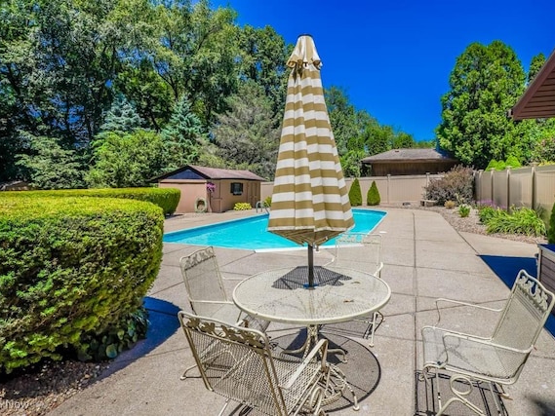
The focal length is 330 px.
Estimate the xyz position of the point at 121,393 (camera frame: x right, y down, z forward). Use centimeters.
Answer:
(-123, 147, 265)

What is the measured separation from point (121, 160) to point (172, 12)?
54.2 feet

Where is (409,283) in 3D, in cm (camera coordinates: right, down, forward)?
(206, 117, 507)

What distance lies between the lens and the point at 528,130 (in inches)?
837

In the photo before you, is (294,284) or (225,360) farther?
(294,284)

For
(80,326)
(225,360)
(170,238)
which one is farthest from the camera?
(170,238)

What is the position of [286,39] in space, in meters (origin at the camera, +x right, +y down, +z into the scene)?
(0.97, -17.84, 34.67)

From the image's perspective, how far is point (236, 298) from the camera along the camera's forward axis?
266 cm

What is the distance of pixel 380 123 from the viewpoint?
140 ft

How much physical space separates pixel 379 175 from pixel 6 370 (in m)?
25.0

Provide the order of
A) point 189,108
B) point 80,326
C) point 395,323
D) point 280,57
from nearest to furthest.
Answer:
point 80,326 < point 395,323 < point 189,108 < point 280,57

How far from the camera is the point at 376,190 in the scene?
21.0 m

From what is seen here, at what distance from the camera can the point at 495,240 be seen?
8352 millimetres

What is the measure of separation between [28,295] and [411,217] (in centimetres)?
1344

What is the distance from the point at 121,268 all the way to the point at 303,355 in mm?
1756

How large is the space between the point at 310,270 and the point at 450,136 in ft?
77.9

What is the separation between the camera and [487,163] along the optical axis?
21648 millimetres

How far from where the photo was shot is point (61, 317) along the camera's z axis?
2570 millimetres

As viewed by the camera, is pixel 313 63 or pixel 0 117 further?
pixel 0 117

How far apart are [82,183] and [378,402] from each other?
79.9ft

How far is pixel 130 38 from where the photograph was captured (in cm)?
2367

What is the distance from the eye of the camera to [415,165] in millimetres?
24442

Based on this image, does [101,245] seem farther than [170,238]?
No
